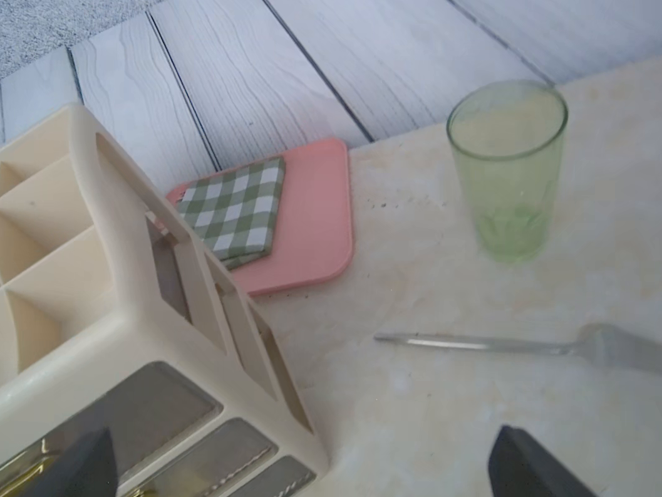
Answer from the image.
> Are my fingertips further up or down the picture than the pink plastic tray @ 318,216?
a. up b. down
b
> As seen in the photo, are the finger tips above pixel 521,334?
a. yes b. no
b
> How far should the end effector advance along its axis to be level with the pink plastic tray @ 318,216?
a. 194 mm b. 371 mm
b
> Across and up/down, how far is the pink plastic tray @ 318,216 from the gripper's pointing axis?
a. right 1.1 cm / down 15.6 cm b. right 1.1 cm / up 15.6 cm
a
